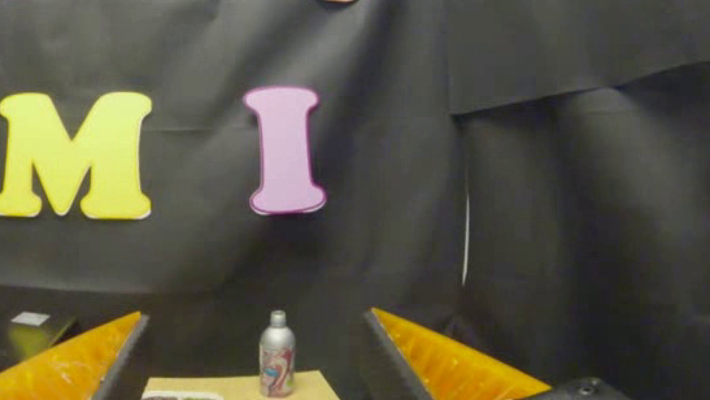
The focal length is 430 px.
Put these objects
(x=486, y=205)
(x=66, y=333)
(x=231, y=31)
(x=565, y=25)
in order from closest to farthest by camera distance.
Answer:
(x=66, y=333) < (x=565, y=25) < (x=231, y=31) < (x=486, y=205)

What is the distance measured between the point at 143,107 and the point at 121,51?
0.16m

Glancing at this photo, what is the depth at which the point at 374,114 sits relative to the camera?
0.98m

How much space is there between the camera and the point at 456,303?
3.448ft

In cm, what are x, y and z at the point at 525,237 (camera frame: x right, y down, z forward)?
(37.7, 9.8, 86.1)

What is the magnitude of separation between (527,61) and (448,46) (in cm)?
27.6

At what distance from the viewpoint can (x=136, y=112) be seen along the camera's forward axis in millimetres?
762

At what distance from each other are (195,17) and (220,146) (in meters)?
0.35

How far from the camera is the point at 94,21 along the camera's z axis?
709 mm

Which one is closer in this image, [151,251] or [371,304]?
[151,251]

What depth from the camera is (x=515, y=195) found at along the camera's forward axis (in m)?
0.89

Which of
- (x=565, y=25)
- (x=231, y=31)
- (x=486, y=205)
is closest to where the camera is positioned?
(x=565, y=25)

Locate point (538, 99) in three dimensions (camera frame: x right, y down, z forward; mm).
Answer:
(395, -219, 794)

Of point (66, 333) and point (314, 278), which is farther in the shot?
point (314, 278)

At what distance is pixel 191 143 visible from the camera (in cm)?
80.9

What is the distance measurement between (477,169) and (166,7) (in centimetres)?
84.9

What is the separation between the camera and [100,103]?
730 mm

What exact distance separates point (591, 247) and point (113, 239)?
94.9 centimetres

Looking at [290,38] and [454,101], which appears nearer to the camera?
[290,38]

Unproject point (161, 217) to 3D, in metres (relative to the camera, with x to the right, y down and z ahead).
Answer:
(-0.391, 0.047, 0.786)

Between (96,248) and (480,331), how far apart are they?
0.90 metres

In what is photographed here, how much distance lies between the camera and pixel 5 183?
647 millimetres

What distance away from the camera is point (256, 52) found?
33.61 inches
